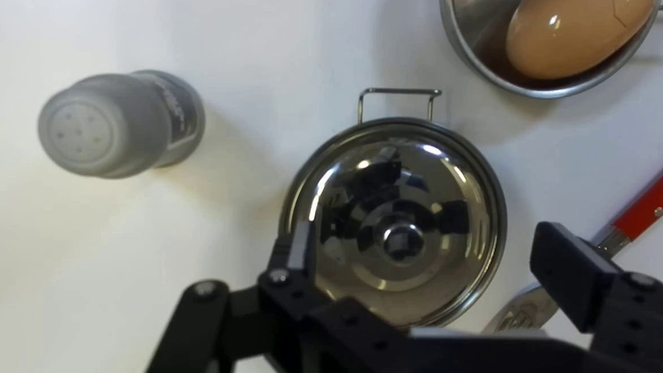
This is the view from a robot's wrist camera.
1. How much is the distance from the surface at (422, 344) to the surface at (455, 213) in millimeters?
101
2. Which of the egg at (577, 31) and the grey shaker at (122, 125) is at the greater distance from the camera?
egg
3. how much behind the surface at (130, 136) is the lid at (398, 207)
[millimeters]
34
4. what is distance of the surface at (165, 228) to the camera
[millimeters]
214
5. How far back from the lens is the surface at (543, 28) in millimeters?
166
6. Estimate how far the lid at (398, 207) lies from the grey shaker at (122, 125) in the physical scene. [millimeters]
107
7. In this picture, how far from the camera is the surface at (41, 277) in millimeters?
217
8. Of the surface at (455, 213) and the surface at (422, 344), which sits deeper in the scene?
surface at (455, 213)
